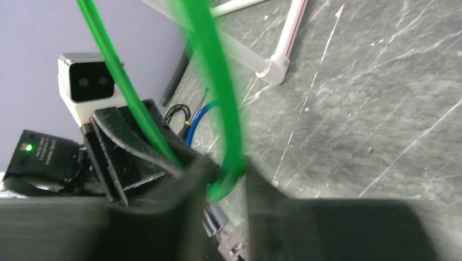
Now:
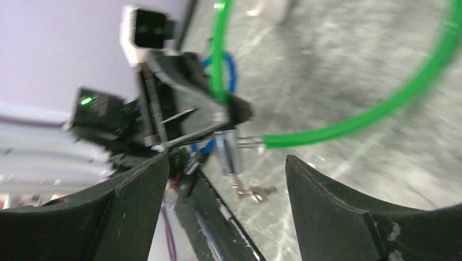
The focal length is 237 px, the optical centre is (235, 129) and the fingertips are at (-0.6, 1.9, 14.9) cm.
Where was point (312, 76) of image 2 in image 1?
[314, 129]
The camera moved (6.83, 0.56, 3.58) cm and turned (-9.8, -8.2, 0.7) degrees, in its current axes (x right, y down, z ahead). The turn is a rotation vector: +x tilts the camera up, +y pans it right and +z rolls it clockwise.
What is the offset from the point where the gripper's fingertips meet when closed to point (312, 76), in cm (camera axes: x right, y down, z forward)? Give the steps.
Same point in image 1: (314, 129)
Lens distortion: small
Without the rotation = (314, 129) rotated by (9.8, 8.2, -0.7) degrees = (355, 85)
Disparity in x = 355 - 312 = 43 px
Pixels from centre = 355 - 235 = 120 px
Depth = (focal length × move right - pixels from centre × move ahead) / disparity = (237 × 6.83 - 120 × 3.58) / 43 = (1618.71 - 429.6) / 43 = 1189.11 / 43 = 27.7 cm
Right of the camera = (x - centre x) × depth / focal length = (312 - 235) × 27.7 / 237 = 9.0 cm
Down from the camera = (y - centre y) × depth / focal length = (76 - 129) × 27.7 / 237 = -6.2 cm
From the fingertips = (right, down, depth) - fingertips = (9.0, -6.2, 27.7) - (-0.6, 1.9, 14.9) = (9.6, -8.1, 12.8) cm
Between the fingers? no
